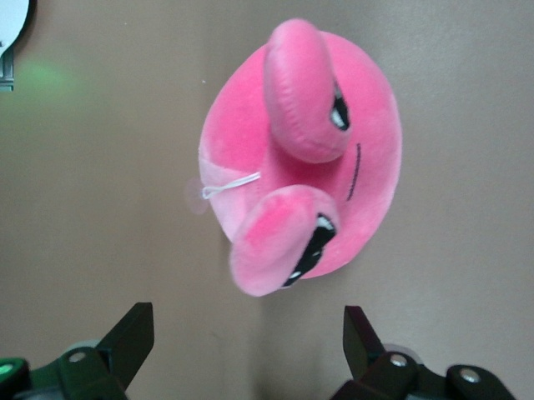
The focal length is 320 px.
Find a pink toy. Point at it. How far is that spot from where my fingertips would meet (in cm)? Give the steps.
Where the fingertips would meet: at (249, 325), depth ≈ 16.4 cm
Pink toy: at (299, 152), depth ≈ 13.4 cm
Forward = object depth - fingertip depth = 13.4 - 16.4 = -3.0 cm
Right of the fingertips ≈ 2.3 cm
Down from the fingertips ≈ -8.4 cm
Distance = √(forward² + right² + down²) = √((-3.0)² + 2.3² + (-8.4)²) = 9.2 cm
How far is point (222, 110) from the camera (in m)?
0.209
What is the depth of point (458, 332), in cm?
29.5
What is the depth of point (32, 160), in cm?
42.1
